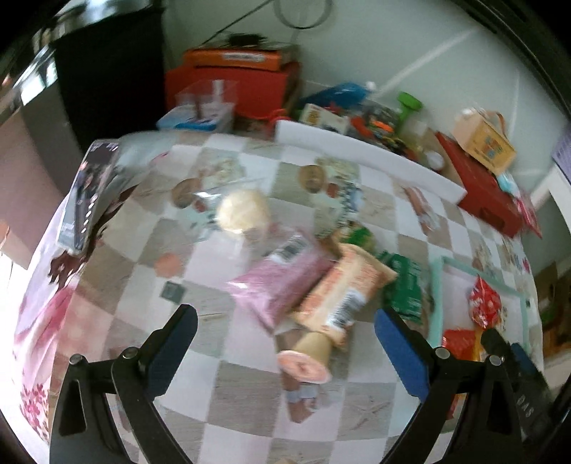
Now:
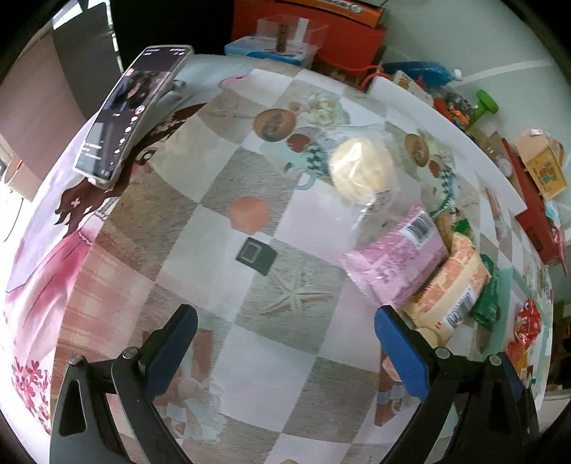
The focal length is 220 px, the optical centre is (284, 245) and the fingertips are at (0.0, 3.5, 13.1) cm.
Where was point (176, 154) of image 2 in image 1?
[119, 229]
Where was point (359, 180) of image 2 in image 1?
[232, 225]
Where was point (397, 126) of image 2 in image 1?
[291, 163]
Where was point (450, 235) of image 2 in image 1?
[339, 247]
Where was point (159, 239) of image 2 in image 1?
[114, 288]
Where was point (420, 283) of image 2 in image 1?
[294, 294]
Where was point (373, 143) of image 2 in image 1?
[240, 193]
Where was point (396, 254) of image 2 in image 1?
[262, 275]
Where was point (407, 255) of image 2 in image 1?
[273, 274]
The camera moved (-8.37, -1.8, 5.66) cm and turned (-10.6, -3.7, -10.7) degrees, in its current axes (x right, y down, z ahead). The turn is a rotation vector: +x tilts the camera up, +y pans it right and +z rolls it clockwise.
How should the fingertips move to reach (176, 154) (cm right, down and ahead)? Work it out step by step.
In image 1: (119, 229)
Lens distortion: too large to triangulate
Depth by eye ≈ 14.5 cm
Right of the camera ≈ -8.4 cm
Down from the camera ≈ -7.1 cm
Offset = (right, down, depth) - fingertips = (-8.4, -7.1, 14.5) - (0.0, 3.5, 13.1) = (-8.4, -10.6, 1.4) cm
Between the fingers? no
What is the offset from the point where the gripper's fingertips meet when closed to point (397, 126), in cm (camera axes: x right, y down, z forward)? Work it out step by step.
In image 1: (291, 163)
Lens distortion: too large to triangulate
Depth by eye ≈ 21.8 cm
Right of the camera ≈ 14.0 cm
Down from the camera ≈ -14.8 cm
Offset = (right, down, depth) - fingertips = (14.0, -14.8, 21.8) - (0.0, 3.5, 13.1) = (14.0, -18.3, 8.7) cm
Between the fingers? no
